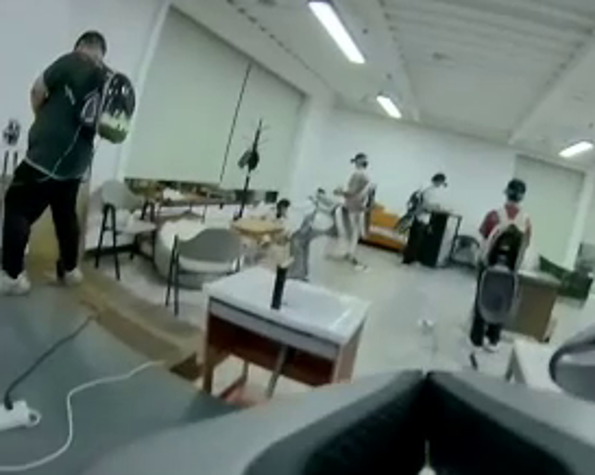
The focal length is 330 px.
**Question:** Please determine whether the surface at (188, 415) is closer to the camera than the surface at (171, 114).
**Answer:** Yes.

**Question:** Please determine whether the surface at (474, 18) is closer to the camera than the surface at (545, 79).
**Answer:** Yes.

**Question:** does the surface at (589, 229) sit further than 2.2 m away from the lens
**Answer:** Yes.

